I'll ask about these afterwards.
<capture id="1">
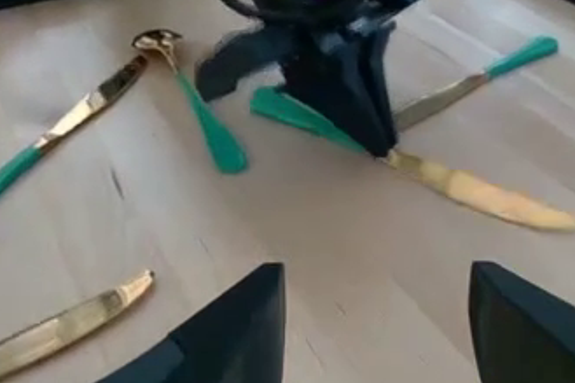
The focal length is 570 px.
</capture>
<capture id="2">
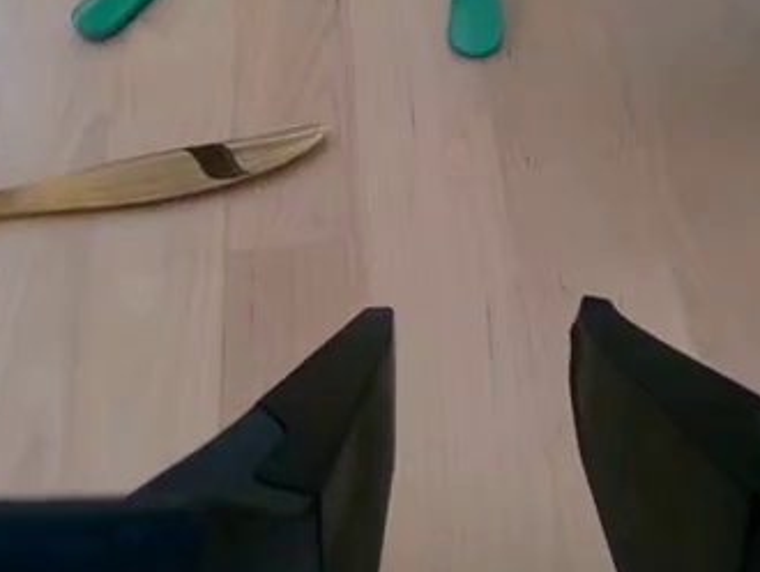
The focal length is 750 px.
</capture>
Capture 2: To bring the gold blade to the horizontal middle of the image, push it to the right.
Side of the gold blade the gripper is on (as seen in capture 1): left
